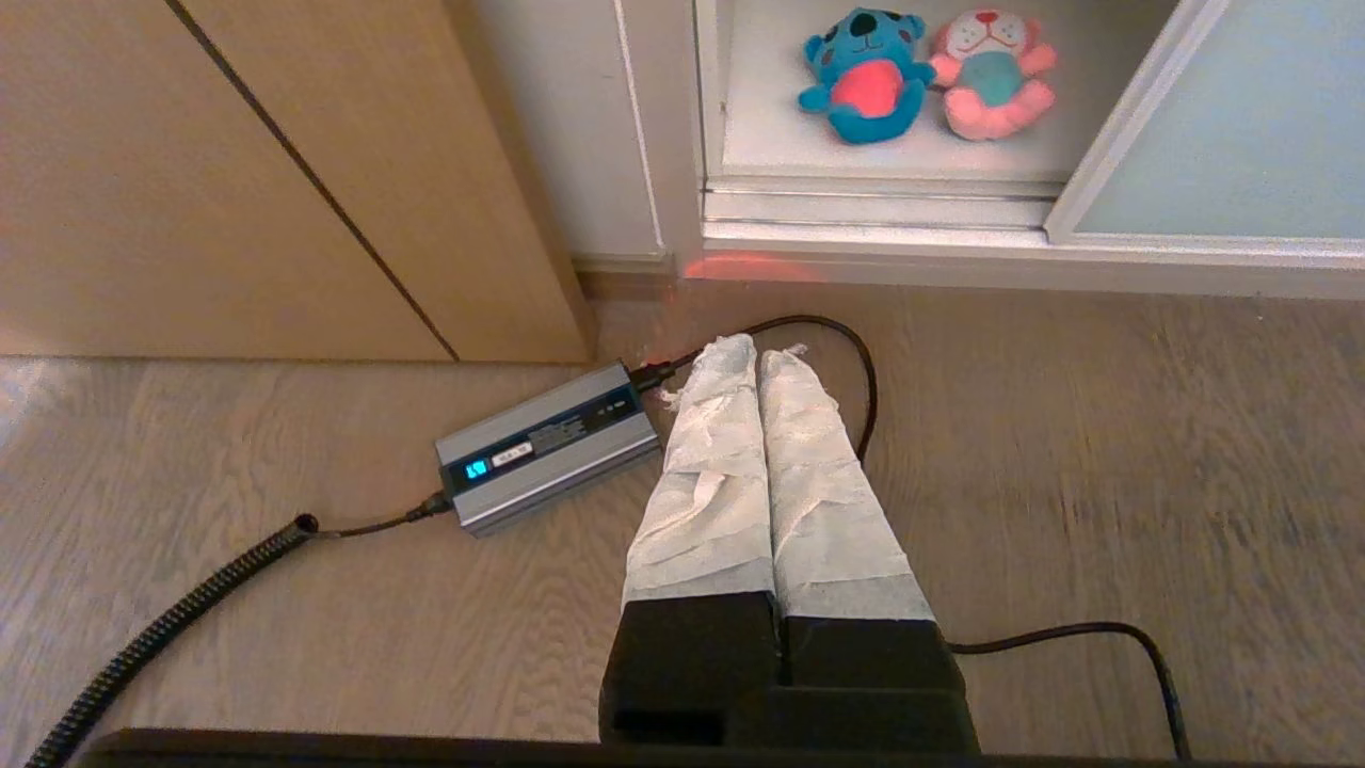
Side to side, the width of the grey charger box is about 11.1 cm.
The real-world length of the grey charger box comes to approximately 22.7 cm.
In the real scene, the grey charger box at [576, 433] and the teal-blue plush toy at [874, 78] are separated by 52.6 cm, point to point.
